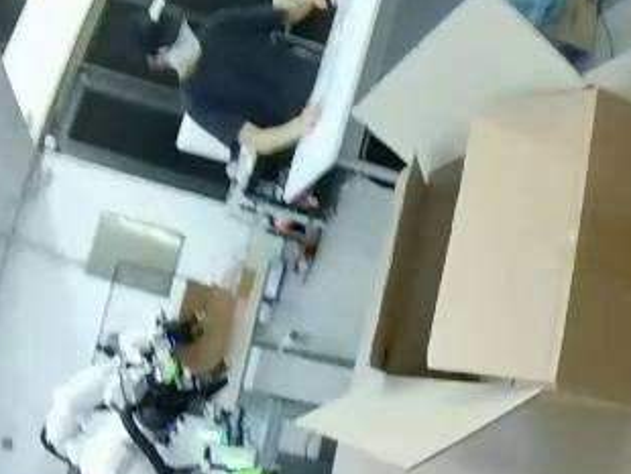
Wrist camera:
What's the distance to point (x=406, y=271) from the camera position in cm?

roughly 82.1 centimeters

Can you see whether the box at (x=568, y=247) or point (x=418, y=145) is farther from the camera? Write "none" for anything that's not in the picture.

point (x=418, y=145)

